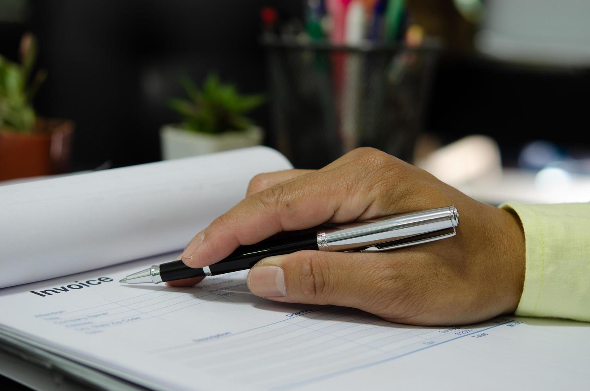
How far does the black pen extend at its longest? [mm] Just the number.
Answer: 122
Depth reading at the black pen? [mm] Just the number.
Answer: 325
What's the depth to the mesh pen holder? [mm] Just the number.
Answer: 547
